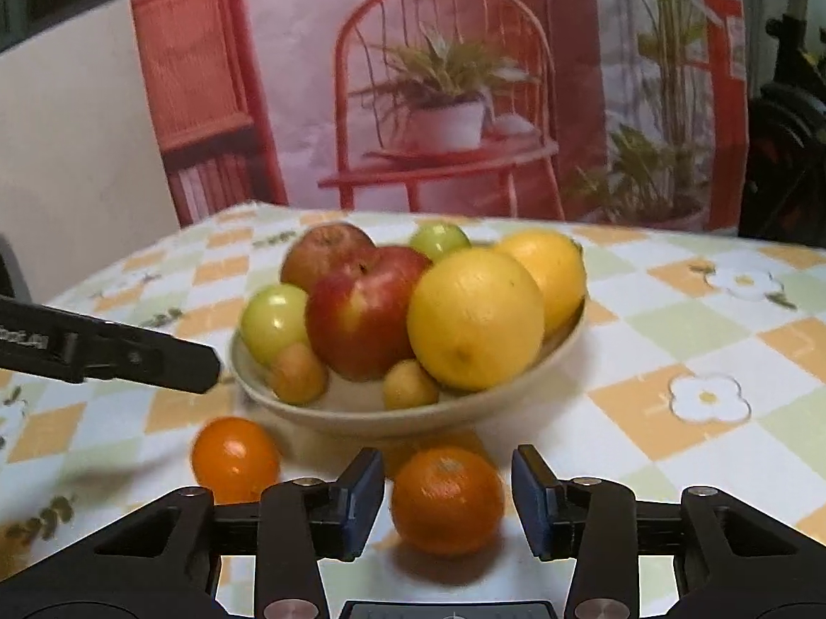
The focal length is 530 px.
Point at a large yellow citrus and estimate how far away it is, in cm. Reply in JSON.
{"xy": [473, 322], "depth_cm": 19.1}
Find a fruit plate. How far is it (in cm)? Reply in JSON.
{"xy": [352, 419], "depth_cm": 20.2}
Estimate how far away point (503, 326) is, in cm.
19.1
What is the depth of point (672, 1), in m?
0.87
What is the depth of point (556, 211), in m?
1.05
